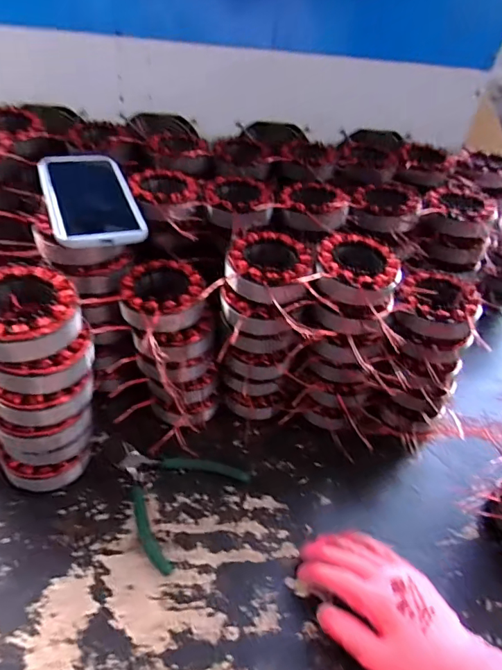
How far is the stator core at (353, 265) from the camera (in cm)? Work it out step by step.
Edges: (316, 270), (401, 270)
True size across the line of sight ≈ 8.8 cm
Size in pixels = 401 - 316 = 85 px
Focal length ≈ 450 px
Depth = focal length × true size / size in pixels = 450 × 8.8 / 85 = 46.6 cm
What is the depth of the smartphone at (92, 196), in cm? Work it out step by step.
Edges: (38, 163), (146, 238)
True size across the line of sight ≈ 13.8 cm
Size in pixels = √((146 - 38)² + (238 - 163)²) = 131 px
Depth = focal length × true size / size in pixels = 450 × 13.8 / 131 = 47.4 cm
